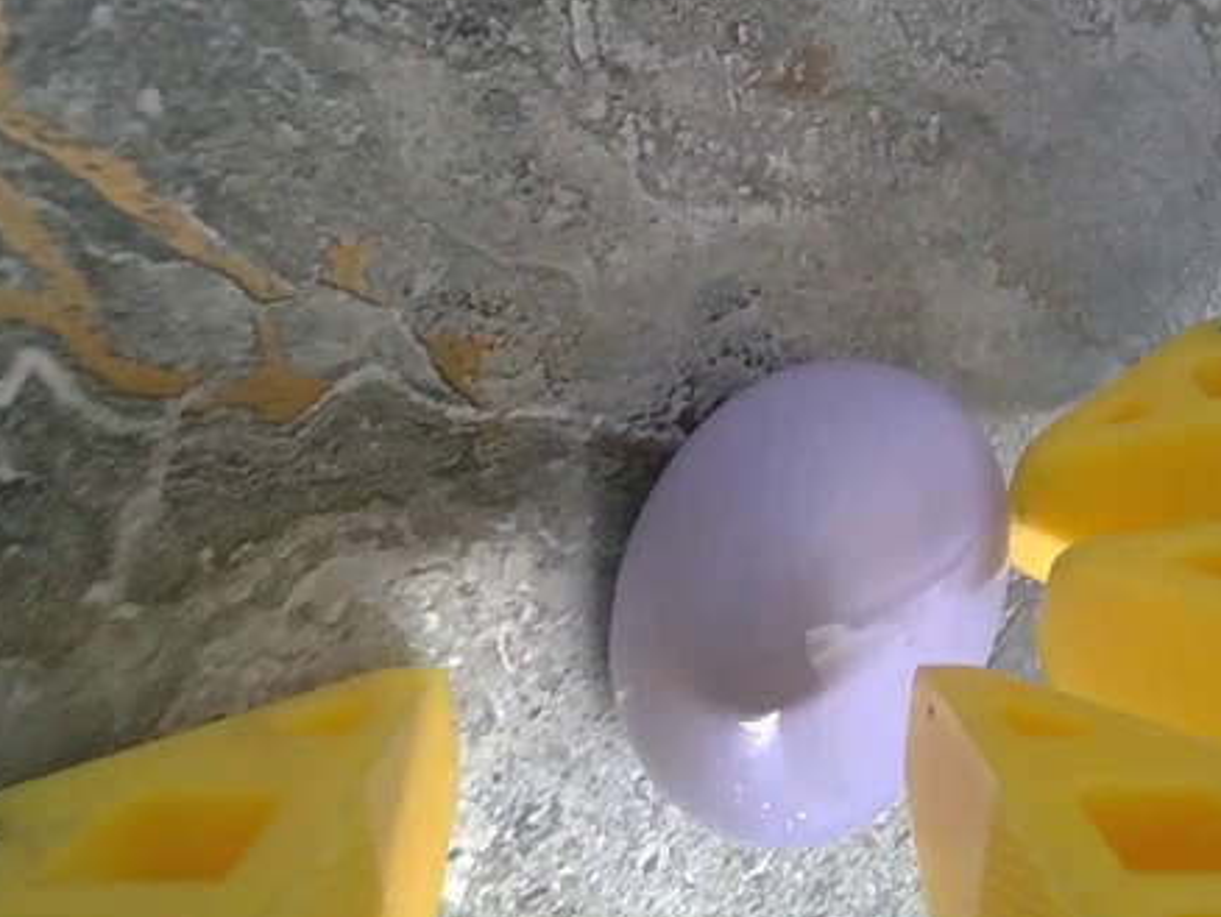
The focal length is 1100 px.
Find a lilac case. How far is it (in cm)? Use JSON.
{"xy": [812, 592], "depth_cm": 9.6}
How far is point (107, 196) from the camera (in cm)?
7.0
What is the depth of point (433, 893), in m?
0.08
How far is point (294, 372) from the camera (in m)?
0.08
